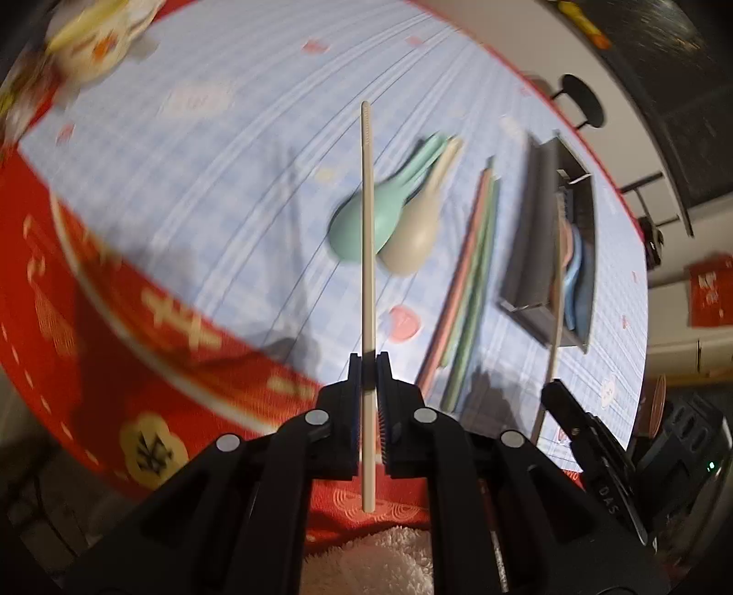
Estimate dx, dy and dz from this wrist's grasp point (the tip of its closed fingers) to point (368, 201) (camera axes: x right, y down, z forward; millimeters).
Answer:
(1, -81, 6)

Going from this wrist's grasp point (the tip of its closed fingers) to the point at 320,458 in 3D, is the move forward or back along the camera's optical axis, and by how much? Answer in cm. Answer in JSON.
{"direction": "back", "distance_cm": 6.4}

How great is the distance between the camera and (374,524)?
0.540ft

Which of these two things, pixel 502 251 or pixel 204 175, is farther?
pixel 502 251

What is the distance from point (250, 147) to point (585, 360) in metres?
0.437

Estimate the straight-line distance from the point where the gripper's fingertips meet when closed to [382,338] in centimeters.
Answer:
6.1

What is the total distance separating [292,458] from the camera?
61mm

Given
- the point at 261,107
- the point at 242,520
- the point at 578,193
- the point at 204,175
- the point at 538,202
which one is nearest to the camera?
the point at 242,520

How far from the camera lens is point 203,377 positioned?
14.7cm

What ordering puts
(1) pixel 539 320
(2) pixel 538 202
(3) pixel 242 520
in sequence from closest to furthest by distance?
1. (3) pixel 242 520
2. (1) pixel 539 320
3. (2) pixel 538 202

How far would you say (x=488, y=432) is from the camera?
0.689ft

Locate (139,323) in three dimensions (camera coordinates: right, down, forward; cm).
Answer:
(-14.4, 1.9, 13.6)

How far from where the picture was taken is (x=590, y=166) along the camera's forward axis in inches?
15.85

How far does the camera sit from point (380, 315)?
0.192 m

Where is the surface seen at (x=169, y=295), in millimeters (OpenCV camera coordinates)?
(-124, 2, 146)

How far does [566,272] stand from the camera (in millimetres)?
257

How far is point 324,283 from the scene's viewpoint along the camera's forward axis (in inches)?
7.19

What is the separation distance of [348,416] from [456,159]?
254mm

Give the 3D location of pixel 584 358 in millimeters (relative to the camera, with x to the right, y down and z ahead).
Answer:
(284, 85, 280)

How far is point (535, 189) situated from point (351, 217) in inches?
9.96

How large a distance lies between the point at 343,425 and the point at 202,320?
0.123 metres

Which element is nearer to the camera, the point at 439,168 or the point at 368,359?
the point at 368,359

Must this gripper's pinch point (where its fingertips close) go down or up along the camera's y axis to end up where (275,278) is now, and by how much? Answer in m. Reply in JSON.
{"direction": "up", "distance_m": 0.044}

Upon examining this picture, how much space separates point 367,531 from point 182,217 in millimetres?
266

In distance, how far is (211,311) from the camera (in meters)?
0.155

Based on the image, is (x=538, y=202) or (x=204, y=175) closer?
(x=204, y=175)

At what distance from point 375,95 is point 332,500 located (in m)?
0.346
